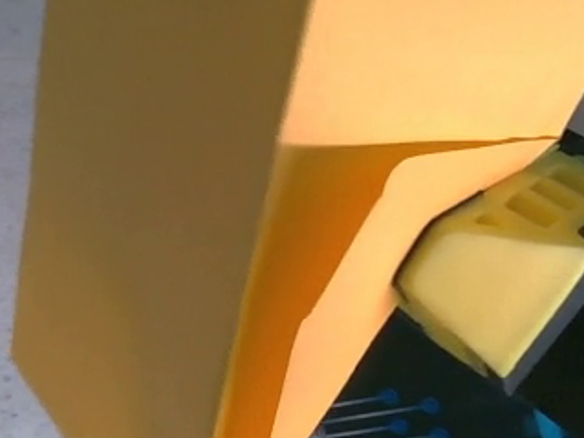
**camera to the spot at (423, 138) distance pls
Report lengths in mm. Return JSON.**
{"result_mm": 129}

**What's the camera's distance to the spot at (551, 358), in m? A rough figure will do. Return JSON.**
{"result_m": 0.20}

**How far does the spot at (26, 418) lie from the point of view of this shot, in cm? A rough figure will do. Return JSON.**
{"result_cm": 40}

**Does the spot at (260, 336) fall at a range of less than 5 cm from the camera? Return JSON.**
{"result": false}

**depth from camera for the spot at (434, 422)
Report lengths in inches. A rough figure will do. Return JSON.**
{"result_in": 31}

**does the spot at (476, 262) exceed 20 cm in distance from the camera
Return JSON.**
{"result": false}

